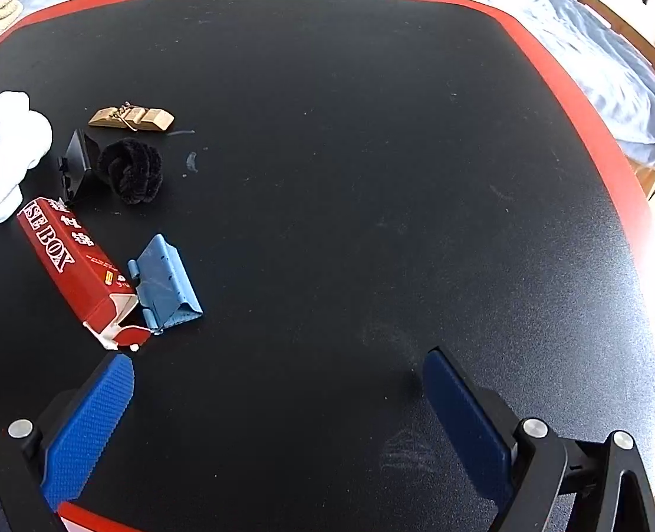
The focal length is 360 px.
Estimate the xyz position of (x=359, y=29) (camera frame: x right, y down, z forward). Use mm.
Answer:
(32, -189, 249)

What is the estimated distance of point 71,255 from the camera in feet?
0.375

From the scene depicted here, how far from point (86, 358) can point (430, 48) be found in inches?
11.83

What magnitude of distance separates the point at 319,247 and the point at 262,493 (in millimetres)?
93

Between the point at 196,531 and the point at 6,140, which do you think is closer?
the point at 196,531

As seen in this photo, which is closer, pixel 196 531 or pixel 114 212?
pixel 196 531

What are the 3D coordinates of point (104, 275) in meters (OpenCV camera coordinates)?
(-0.082, 0.004, 0.116)

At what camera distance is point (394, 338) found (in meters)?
0.128

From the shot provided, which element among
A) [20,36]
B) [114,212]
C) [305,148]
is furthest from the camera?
[20,36]

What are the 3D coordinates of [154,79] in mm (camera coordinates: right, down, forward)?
(-112, -124, 198)

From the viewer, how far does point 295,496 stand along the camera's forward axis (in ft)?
0.321

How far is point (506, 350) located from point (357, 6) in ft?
1.035

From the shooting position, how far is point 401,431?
11.1cm

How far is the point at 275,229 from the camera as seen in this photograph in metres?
0.146

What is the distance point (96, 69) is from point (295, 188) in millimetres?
206

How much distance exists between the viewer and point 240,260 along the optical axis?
138mm

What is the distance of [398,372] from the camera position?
121 mm

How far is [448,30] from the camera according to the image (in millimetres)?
269

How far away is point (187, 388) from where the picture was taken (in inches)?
4.40

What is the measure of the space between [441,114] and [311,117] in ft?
0.260

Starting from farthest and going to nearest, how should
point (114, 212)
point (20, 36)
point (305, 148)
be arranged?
1. point (20, 36)
2. point (305, 148)
3. point (114, 212)

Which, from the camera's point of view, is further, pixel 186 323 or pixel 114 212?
pixel 114 212

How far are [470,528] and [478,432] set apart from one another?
52 mm
